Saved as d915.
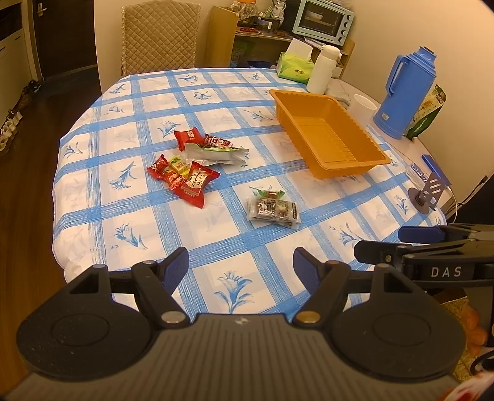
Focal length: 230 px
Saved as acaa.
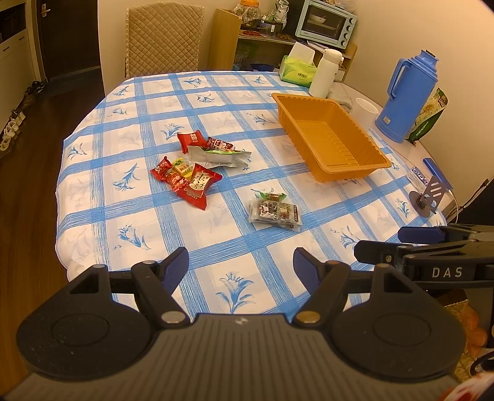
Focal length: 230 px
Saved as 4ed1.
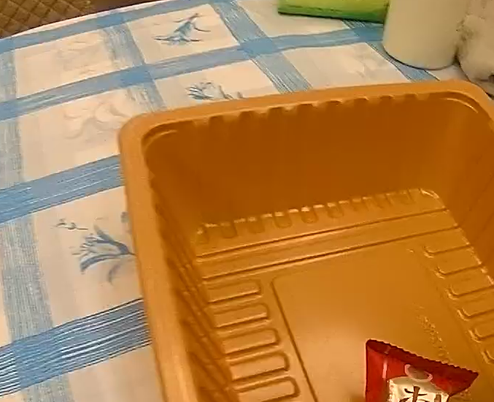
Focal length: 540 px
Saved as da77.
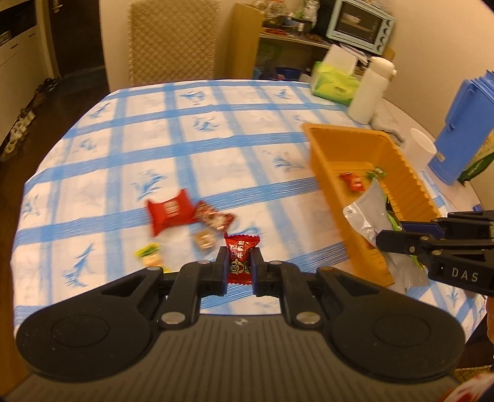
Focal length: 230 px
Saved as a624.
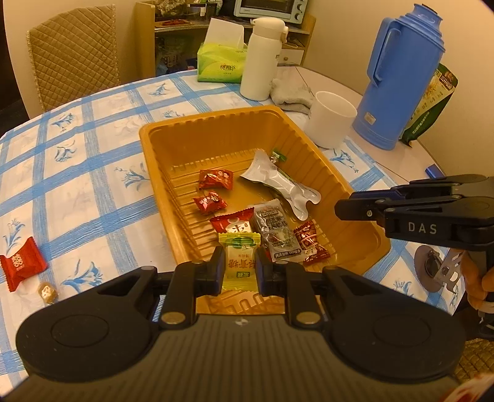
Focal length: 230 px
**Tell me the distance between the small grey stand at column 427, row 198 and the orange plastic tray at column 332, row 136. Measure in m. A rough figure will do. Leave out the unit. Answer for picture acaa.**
0.31

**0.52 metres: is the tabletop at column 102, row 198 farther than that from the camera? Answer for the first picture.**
Nope.

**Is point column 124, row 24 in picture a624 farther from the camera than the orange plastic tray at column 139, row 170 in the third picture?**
Yep.

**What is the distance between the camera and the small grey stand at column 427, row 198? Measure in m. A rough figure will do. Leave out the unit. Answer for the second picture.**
0.44

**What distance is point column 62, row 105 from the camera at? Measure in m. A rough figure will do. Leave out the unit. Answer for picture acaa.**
1.66

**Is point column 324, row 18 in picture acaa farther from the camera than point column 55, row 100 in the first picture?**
Nope.

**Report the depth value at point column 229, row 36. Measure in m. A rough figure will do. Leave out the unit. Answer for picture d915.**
1.01

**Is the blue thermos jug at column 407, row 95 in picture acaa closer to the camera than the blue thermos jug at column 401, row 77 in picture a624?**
Nope.

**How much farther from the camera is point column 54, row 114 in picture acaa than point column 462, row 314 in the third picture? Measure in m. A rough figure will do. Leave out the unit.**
1.29

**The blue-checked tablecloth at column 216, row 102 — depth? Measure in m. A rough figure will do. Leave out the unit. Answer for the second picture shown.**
0.58

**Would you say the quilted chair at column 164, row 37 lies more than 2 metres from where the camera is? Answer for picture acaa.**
Nope.

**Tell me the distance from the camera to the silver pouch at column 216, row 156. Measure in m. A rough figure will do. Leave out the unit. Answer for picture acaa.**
0.40

